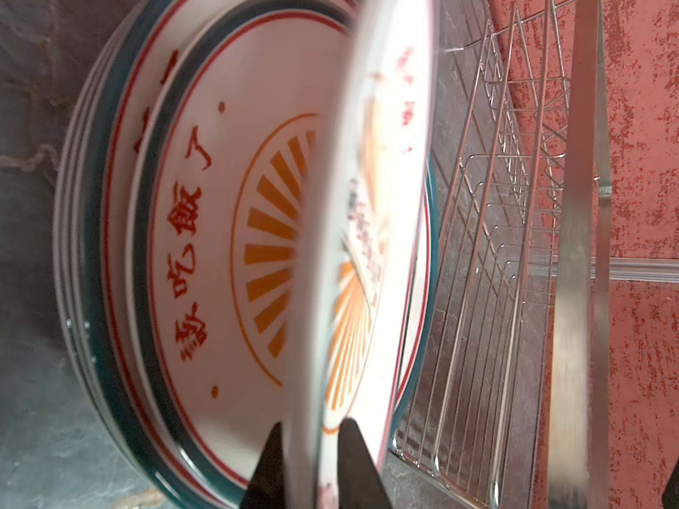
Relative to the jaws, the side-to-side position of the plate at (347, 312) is 0.4 inches right.
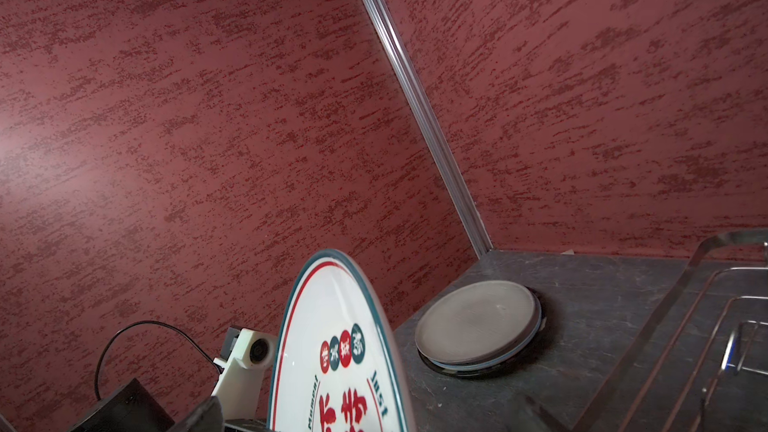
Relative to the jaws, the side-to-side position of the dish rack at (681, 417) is 12.1 inches right.
